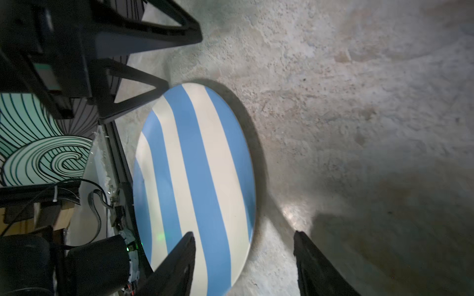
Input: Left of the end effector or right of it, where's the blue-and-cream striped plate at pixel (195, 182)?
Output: left
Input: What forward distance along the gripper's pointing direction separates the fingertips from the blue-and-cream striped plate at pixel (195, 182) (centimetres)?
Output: 7.0
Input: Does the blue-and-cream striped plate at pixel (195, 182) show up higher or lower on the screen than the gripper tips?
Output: higher
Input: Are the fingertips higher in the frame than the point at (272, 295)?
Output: yes
